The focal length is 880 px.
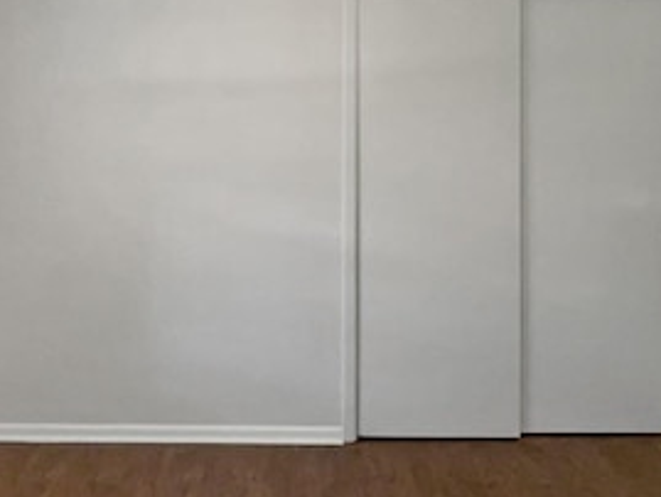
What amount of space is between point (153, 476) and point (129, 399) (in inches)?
17.1

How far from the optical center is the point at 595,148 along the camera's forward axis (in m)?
3.77

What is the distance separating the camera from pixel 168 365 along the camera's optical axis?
377 cm

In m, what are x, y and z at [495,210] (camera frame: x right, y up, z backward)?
(0.69, 0.16, -3.74)

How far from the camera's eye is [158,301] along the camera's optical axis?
3.74m

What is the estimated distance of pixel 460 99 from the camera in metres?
3.69

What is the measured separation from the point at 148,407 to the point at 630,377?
2068mm

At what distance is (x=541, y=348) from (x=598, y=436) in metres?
0.45

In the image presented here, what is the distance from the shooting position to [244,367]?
12.4 feet

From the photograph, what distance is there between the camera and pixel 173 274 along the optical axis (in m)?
3.73

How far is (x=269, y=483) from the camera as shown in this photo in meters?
3.41

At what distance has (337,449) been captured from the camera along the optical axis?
3750 millimetres

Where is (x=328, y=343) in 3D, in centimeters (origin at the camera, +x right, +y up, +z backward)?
(-1, -40, -378)

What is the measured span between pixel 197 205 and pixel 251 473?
111 centimetres

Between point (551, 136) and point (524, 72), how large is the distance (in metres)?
0.29

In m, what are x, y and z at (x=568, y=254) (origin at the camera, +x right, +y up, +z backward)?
(1.01, -0.02, -3.81)

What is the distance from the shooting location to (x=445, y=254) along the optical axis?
3.76 metres

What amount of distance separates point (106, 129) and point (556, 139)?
190cm
